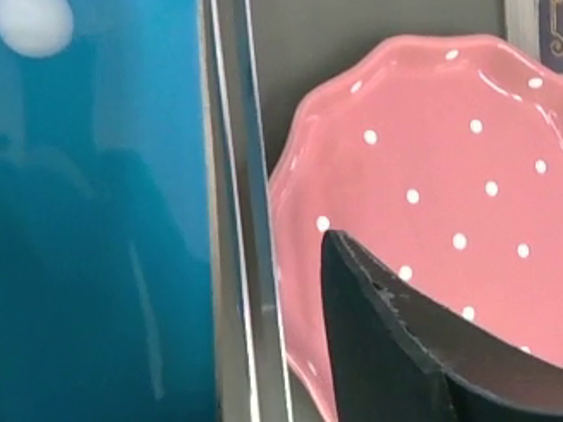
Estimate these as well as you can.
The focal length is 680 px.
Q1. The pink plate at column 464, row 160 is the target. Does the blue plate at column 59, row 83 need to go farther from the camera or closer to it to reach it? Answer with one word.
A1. Farther.

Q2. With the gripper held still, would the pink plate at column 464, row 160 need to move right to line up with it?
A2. No.

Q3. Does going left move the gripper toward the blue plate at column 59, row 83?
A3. Yes.

